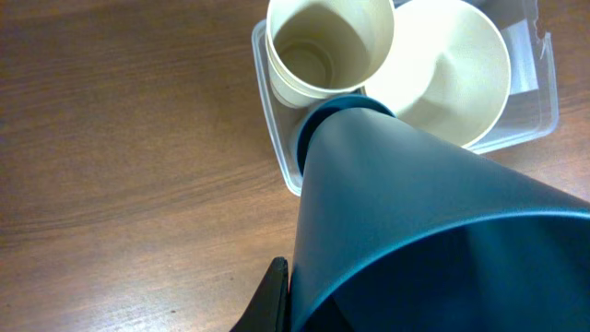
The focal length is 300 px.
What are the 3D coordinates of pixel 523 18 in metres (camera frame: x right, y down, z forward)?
(0.258, -0.168, 0.336)

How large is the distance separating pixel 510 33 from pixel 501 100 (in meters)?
0.093

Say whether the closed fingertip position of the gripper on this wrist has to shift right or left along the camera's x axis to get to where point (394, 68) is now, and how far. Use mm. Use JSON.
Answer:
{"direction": "right", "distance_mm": 126}

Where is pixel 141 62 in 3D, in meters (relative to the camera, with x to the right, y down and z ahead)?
(-0.200, -0.135, 0.384)

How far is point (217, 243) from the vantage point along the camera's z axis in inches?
16.02

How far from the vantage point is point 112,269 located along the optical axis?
39.7cm

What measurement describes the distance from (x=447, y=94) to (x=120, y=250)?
18.74 inches

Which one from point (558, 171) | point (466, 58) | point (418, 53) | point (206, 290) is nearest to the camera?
point (466, 58)

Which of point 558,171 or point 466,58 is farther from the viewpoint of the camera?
point 558,171

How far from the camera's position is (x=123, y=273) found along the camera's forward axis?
0.399 m

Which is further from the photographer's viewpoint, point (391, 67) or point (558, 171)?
point (558, 171)

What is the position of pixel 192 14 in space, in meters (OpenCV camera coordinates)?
(-0.135, -0.198, 0.386)

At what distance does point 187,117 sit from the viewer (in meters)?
0.394

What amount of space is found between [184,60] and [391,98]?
0.891 ft

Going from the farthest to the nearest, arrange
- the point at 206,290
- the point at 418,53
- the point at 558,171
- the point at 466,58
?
the point at 558,171 → the point at 206,290 → the point at 418,53 → the point at 466,58

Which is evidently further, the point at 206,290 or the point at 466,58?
the point at 206,290

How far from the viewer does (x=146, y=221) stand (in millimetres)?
397

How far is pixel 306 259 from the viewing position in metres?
0.080

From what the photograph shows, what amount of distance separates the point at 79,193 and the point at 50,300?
0.149 m

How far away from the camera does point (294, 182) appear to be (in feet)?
1.085

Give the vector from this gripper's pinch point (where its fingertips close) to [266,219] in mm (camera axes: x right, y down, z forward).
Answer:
(-39, 39, 316)

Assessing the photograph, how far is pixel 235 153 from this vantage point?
1.318 feet

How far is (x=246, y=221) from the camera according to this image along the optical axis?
0.409 meters

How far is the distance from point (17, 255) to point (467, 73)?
617mm

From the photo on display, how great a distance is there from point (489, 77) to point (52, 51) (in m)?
0.534

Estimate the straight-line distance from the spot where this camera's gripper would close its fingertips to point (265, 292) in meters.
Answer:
0.027

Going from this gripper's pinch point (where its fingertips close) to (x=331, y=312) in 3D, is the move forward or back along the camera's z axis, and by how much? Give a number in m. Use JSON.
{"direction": "back", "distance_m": 0.034}
